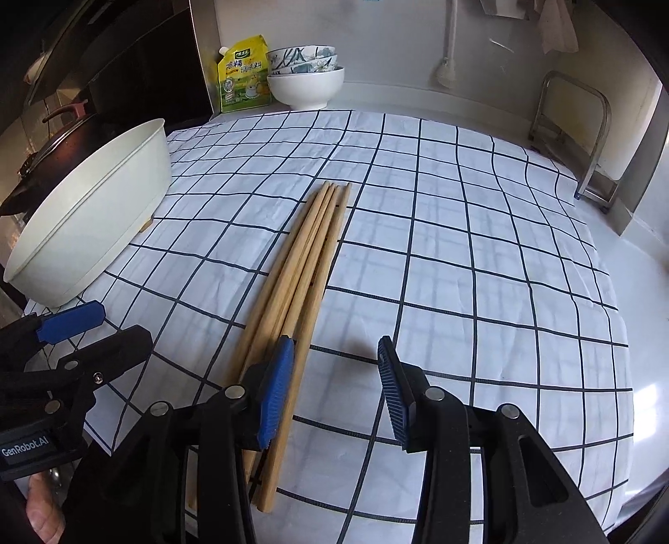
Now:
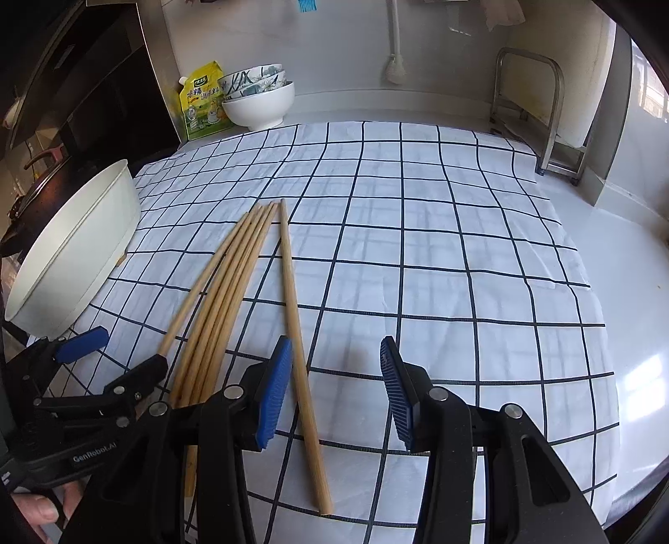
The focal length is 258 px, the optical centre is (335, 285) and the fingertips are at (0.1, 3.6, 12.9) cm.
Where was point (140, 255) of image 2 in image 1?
[170, 222]
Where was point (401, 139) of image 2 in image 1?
[457, 142]
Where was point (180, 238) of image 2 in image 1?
[223, 208]
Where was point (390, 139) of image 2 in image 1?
[446, 141]
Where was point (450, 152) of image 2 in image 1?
[503, 164]
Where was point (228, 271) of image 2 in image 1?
[291, 249]
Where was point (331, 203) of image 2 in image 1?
[397, 195]
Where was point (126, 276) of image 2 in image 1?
[153, 244]
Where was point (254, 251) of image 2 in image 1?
[320, 232]
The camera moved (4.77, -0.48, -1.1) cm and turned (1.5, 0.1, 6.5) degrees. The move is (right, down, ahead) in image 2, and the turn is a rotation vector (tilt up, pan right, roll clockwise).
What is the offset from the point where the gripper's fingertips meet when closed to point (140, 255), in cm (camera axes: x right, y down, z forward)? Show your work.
Match in image 1: (170, 222)
Lens distortion: too large to triangulate
Depth ≈ 22.1 cm
Right of the camera ≈ -21.5 cm
Down from the camera ≈ -3.3 cm
From the fingertips = (right, down, depth) − fingertips = (-21.5, -3.3, 22.1) − (0.1, 3.6, 12.9) = (-21.6, -6.9, 9.2) cm
Would the fingertips close on that exact spot? no
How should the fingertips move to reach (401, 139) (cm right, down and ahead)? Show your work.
Match in image 1: (457, 142)
Lens distortion: too large to triangulate
Depth ≈ 26.9 cm
Right of the camera ≈ 7.9 cm
Down from the camera ≈ -17.8 cm
From the fingertips = (right, down, depth) − fingertips = (7.9, -17.8, 26.9) − (0.1, 3.6, 12.9) = (7.8, -21.4, 14.0) cm
Would the fingertips close on that exact spot? no
